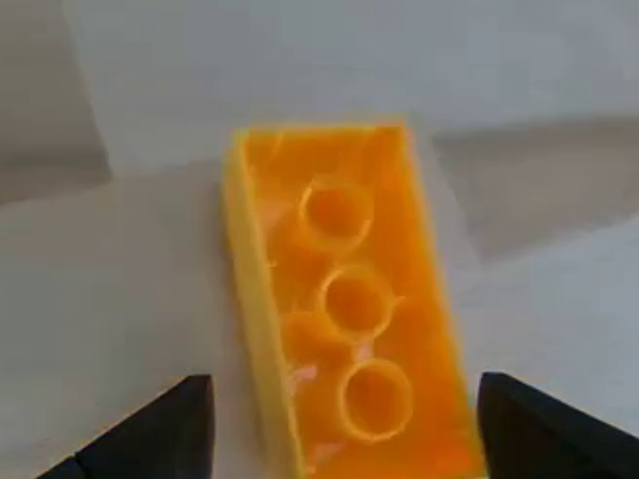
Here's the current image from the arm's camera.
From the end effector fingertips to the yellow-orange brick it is 1.1 cm.
